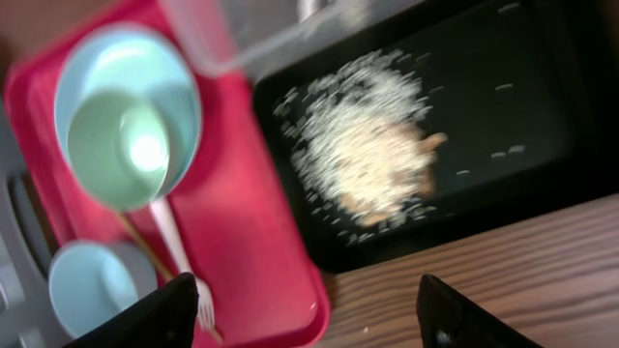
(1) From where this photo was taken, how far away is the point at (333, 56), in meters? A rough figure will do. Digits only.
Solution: 0.27
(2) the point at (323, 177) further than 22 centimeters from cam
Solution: yes
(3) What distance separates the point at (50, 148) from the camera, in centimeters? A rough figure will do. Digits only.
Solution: 38
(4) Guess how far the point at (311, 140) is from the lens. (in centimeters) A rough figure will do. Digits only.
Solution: 31
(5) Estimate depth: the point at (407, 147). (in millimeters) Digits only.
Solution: 282
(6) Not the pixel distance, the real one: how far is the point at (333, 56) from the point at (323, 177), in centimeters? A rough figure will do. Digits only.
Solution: 11
